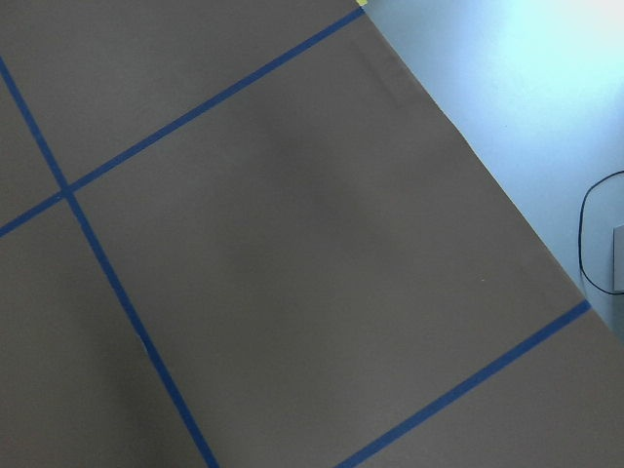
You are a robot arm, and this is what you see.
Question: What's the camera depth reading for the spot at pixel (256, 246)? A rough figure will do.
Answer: Looking through the camera, the spot at pixel (256, 246) is about 0.48 metres away.

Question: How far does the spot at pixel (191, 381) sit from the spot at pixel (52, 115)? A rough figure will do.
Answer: Straight-line distance, the spot at pixel (52, 115) to the spot at pixel (191, 381): 0.34 metres.

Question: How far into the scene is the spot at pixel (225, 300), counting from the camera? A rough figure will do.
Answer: Measured from the camera, the spot at pixel (225, 300) is 0.47 metres away.

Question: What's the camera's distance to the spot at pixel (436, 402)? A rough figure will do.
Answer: The picture puts the spot at pixel (436, 402) at a depth of 0.44 metres.

